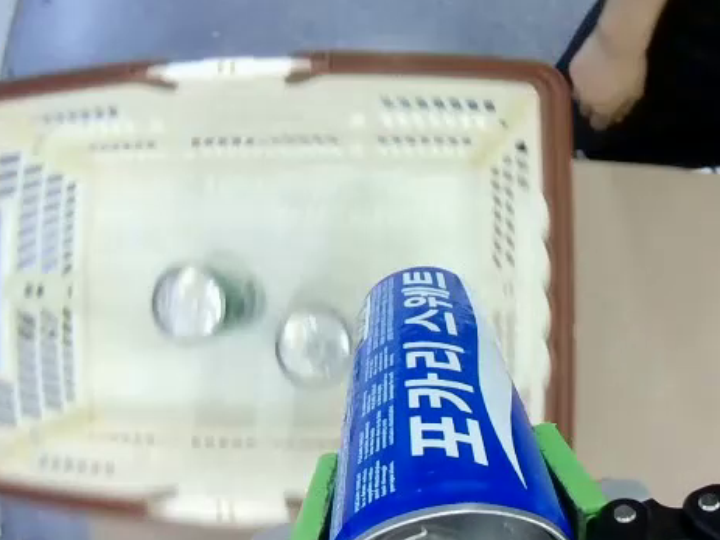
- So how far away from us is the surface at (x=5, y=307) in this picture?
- Around 35.6 centimeters
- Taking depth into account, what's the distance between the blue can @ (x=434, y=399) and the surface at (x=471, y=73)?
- Around 23.0 centimeters
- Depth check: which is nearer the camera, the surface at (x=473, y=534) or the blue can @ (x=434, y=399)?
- The surface at (x=473, y=534)
